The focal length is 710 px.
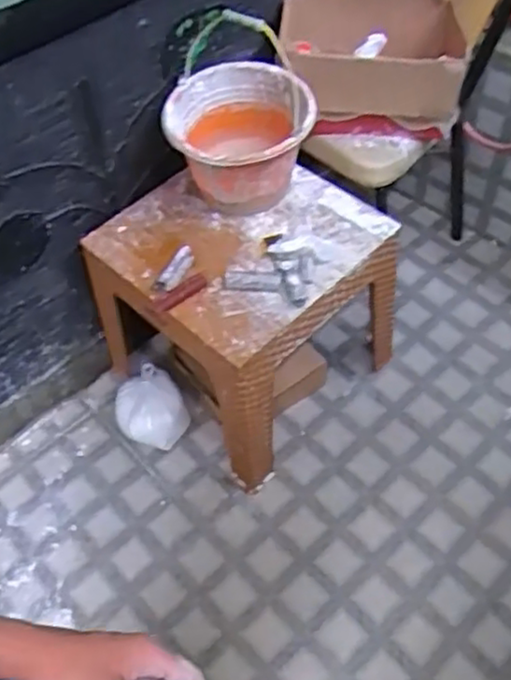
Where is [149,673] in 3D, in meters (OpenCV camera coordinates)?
(-0.076, 0.239, 0.517)

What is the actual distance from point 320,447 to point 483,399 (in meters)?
0.389

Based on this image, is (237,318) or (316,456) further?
(316,456)

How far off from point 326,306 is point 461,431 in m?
0.502

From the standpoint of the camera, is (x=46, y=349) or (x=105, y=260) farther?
(x=46, y=349)

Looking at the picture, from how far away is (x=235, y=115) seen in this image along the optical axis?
4.535 feet

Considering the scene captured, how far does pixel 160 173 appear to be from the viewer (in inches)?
56.89

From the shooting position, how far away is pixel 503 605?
1.379 meters

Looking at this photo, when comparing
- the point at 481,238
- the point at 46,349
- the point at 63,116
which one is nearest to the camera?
the point at 63,116

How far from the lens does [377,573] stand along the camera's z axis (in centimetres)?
143.5

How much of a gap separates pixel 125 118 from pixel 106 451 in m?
0.717

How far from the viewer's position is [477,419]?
160.6cm

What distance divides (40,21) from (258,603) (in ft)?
3.624

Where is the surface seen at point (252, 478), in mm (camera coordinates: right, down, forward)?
(-6, 292, 1523)

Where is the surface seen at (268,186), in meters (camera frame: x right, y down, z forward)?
(0.024, -0.290, 1.336)

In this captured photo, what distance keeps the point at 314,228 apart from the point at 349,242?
0.080 metres

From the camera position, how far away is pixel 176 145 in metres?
1.257

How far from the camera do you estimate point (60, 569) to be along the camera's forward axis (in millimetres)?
1476

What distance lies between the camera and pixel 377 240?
1.339 meters

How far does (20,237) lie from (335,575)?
899mm

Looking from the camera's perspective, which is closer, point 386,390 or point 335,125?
point 335,125

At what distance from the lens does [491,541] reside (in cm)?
145.2

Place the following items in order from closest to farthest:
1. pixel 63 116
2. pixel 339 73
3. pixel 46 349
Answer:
1. pixel 63 116
2. pixel 339 73
3. pixel 46 349
